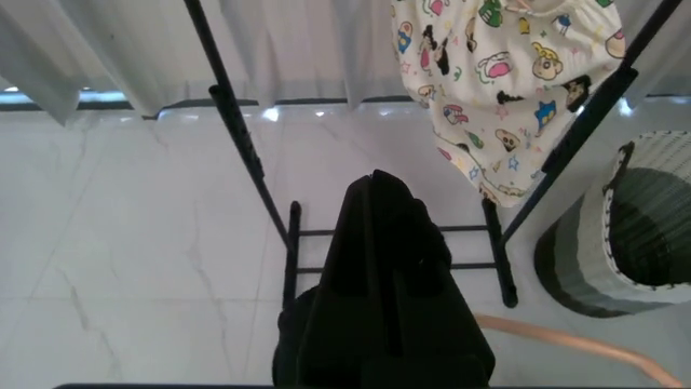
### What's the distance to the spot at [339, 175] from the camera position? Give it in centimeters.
141.8cm

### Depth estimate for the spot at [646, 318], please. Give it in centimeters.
107.4cm

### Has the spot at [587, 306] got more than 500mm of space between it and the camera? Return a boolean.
true

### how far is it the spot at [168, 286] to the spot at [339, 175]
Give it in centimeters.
73.7cm

